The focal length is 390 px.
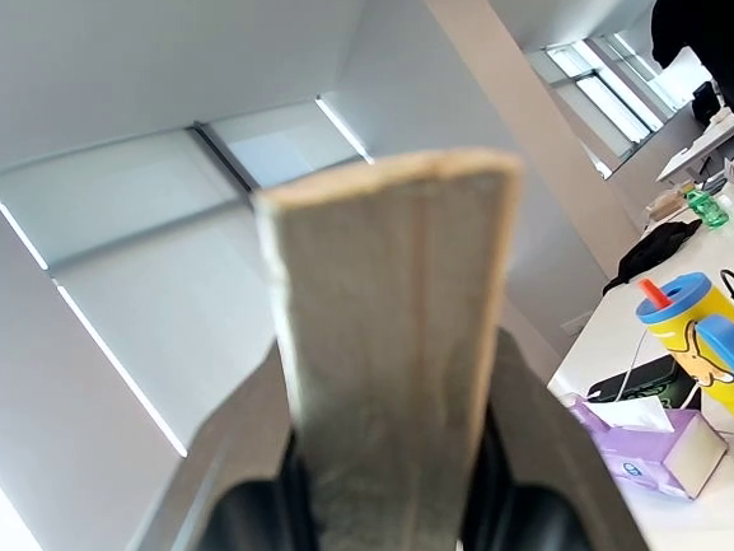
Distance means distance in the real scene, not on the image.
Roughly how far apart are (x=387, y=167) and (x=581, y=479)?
0.052 metres

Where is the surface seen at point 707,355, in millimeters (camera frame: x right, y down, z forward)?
(376, 88, 405)

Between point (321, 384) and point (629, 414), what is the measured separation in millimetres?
589

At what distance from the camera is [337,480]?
62mm

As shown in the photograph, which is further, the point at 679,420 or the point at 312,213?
the point at 679,420

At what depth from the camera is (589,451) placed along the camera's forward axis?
0.057 meters

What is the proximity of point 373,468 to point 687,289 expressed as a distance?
20.13 inches

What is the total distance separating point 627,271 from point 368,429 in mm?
1515

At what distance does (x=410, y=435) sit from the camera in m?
0.059

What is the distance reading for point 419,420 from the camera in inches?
2.30

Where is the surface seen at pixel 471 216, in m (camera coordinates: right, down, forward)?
(0.013, -0.007, 0.049)

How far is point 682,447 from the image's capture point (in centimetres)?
43.9

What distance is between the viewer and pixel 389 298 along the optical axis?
5.2cm

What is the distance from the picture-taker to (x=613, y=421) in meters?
0.528

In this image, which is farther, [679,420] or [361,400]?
[679,420]

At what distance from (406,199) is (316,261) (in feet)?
0.046

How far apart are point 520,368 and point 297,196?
51mm

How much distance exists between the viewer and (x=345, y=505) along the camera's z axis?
63mm

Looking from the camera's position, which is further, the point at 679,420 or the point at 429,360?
the point at 679,420

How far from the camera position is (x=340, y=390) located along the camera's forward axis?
0.057 m

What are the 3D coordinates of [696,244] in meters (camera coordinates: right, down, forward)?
(0.995, -0.092, 1.135)
